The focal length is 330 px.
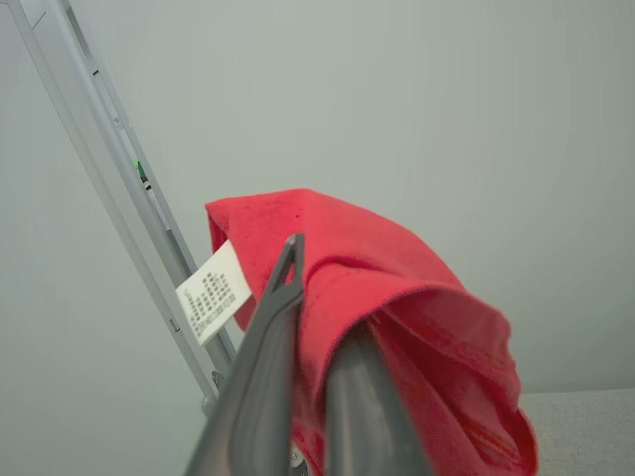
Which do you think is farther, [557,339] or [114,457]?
[114,457]

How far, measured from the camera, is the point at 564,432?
12.78 inches

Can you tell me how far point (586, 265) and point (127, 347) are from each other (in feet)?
2.465

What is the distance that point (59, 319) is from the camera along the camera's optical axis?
0.506 m

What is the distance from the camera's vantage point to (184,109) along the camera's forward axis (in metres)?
0.547

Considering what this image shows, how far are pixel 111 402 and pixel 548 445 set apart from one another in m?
0.651

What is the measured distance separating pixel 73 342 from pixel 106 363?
6.9 cm

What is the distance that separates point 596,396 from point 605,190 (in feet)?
0.821

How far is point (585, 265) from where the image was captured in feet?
1.508

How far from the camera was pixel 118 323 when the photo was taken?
1.872 ft

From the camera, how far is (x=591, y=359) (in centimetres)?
50.2

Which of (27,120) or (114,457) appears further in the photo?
(114,457)

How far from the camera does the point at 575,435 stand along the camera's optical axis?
318mm

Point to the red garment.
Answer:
[405,278]

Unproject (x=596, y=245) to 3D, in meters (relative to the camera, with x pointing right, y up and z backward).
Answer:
(0.375, -0.010, -0.447)

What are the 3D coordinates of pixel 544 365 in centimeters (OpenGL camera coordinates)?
(35.8, -20.2, -52.9)

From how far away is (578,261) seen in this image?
1.507ft
